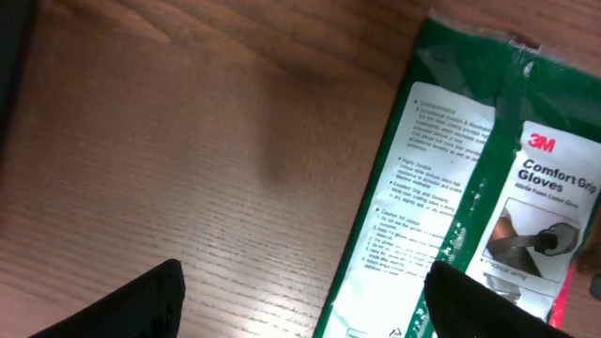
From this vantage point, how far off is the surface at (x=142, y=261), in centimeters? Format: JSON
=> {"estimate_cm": 19.6}
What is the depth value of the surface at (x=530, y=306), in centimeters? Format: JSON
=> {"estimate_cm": 18.3}
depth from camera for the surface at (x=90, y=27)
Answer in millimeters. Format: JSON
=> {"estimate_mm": 183}
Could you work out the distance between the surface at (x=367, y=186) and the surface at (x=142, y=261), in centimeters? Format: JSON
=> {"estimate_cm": 15.3}
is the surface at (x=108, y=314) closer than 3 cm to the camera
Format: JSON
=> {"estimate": false}
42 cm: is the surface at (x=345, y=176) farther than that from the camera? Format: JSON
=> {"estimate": false}
